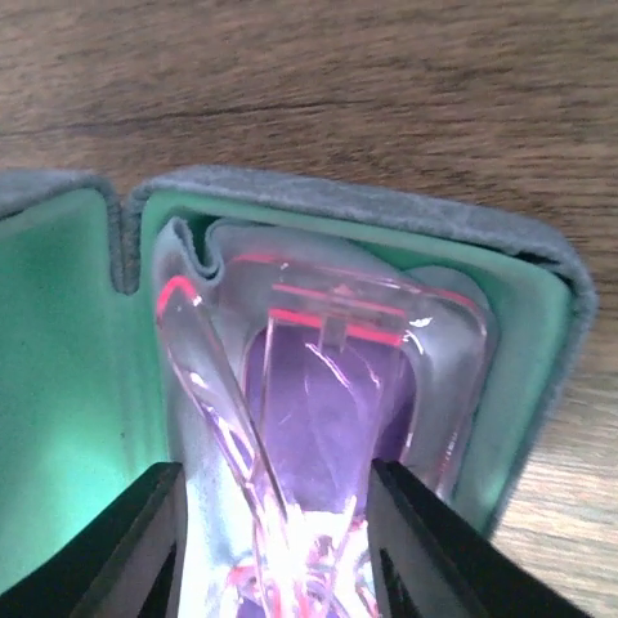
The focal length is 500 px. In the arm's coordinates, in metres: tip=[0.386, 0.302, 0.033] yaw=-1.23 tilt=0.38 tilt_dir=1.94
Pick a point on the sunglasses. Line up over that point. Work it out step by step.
Sunglasses: at (322, 386)
Going straight down, the gripper lands at: (285, 472)
Offset right in the picture ≈ 0.006 m
Offset up in the picture ≈ 0.020 m
Picture right, in the arm's axes = (cos(yaw), sin(yaw)) = (cos(-1.23), sin(-1.23)) = (0.334, -0.942)
Picture up, in the arm's axes = (-sin(yaw), cos(yaw)) = (0.942, 0.334)
Move = offset right × picture right + offset up × picture up = 0.006 × (0.334, -0.942) + 0.020 × (0.942, 0.334) = (0.021, 0.001) m
Goal = tip + move = (0.386, 0.302) + (0.021, 0.001) = (0.407, 0.303) m
Distance to move = √(0.021² + 0.001²) = 0.021 m
Lined up already (within 0.02 m)? 0.021 ≥ 0.02, so no
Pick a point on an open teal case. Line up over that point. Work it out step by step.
Open teal case: at (374, 206)
Going straight down, the gripper lands at: (285, 472)
Offset right in the picture ≈ 0.013 m
Offset up in the picture ≈ 0.054 m
Picture right, in the arm's axes = (cos(yaw), sin(yaw)) = (cos(-1.23), sin(-1.23)) = (0.334, -0.942)
Picture up, in the arm's axes = (-sin(yaw), cos(yaw)) = (0.942, 0.334)
Move = offset right × picture right + offset up × picture up = 0.013 × (0.334, -0.942) + 0.054 × (0.942, 0.334) = (0.055, 0.006) m
Goal = tip + move = (0.386, 0.302) + (0.055, 0.006) = (0.441, 0.308) m
Distance to move = √(0.055² + 0.006²) = 0.055 m
Lined up already (within 0.02 m)? 0.055 ≥ 0.02, so no
